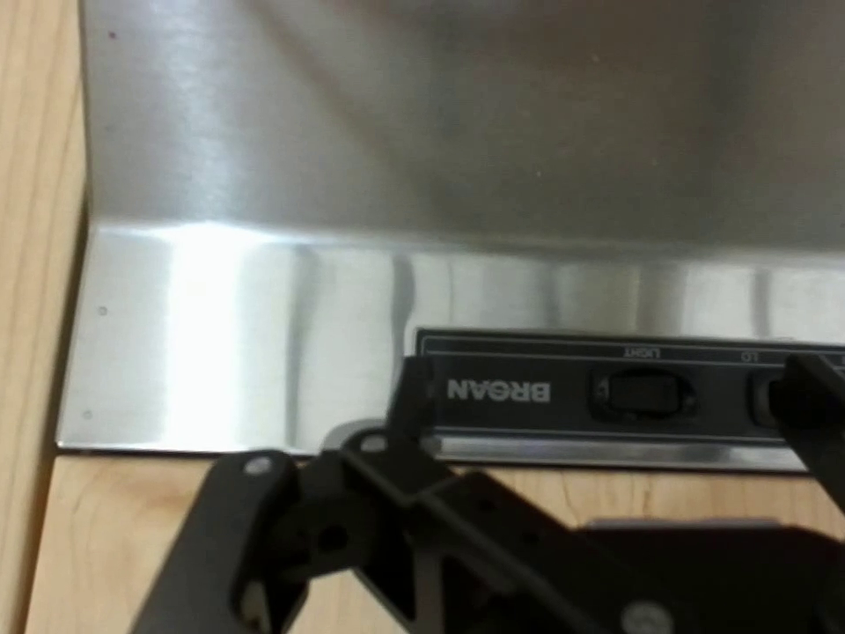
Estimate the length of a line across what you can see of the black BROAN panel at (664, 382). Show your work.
True size ≈ 2.9 cm
Edge pixels: (662, 440), (666, 340)
Apparent size = √((666 − 662)² + (440 − 340)²) = 100 px
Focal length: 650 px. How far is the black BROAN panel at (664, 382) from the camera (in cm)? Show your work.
Depth = focal length × true size / apparent size = 650 × 2.9 / 100 = 18.9 cm
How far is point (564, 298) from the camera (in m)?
0.19
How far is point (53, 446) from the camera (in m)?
0.18
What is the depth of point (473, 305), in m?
0.19
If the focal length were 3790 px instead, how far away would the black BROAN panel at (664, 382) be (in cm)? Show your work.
Depth = focal length × true size / apparent size = 3790 × 2.9 / 100 = 109.9 cm
